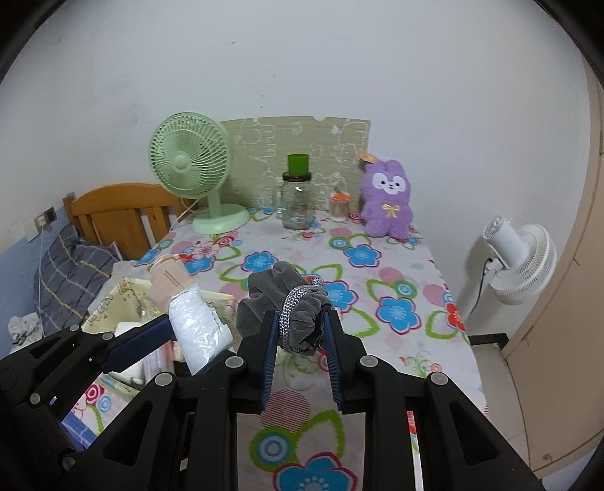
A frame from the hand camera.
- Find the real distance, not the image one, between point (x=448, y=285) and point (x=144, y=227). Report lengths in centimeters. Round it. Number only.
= 129
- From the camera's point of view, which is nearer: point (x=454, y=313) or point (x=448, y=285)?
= point (x=454, y=313)
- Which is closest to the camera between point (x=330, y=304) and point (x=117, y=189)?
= point (x=330, y=304)
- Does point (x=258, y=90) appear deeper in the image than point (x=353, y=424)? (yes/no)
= Yes.
